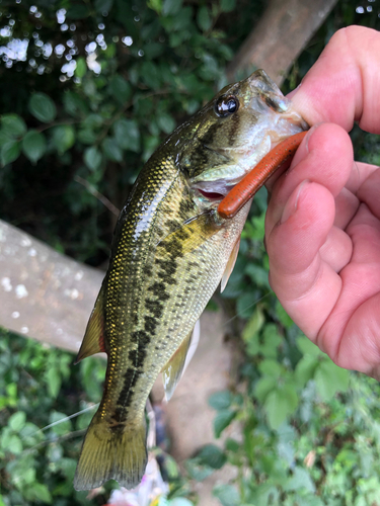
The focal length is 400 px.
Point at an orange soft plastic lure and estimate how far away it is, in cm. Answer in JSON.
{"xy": [258, 175], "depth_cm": 13.7}
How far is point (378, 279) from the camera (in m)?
0.166
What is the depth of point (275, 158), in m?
0.140
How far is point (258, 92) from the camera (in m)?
0.155
